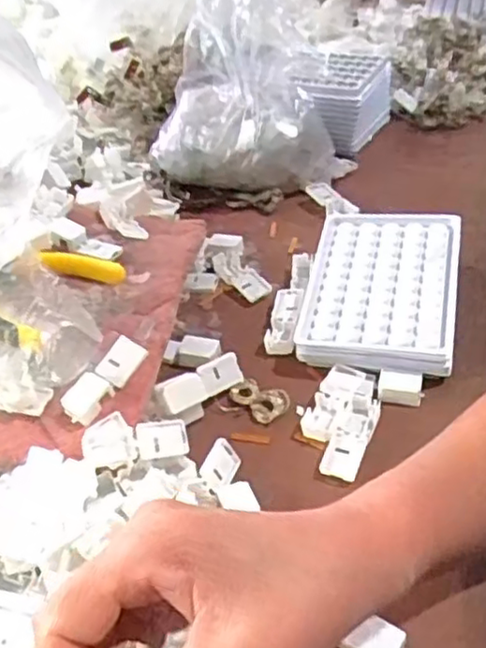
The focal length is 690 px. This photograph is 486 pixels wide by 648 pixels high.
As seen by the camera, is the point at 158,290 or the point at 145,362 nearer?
the point at 145,362

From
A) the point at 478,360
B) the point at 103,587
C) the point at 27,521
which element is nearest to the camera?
the point at 103,587

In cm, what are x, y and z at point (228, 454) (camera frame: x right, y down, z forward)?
(-0.8, 7.3, 38.2)

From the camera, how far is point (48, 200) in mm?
519

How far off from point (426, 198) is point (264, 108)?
160 millimetres

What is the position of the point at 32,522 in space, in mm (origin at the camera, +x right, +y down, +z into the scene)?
(-102, 96, 334)

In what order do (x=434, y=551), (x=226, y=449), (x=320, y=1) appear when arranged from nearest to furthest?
(x=434, y=551) < (x=226, y=449) < (x=320, y=1)

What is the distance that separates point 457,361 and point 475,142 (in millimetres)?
309

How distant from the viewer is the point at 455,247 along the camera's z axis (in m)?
0.476

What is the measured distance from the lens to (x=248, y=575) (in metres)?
0.211

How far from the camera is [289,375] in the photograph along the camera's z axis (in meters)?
0.439

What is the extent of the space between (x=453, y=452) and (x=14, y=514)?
213 millimetres

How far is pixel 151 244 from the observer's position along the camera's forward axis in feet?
1.619

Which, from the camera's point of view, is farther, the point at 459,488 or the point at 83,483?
the point at 83,483

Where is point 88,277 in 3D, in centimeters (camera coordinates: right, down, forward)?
(-10.4, -3.1, 46.5)

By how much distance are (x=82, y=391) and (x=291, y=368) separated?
0.134 m

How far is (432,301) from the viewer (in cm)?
43.7

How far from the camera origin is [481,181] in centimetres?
60.0

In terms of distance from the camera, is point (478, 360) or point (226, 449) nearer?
point (226, 449)

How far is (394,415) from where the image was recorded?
403 millimetres

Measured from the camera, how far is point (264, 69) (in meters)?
0.577

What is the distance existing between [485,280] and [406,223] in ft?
0.229

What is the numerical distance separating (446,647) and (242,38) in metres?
0.463
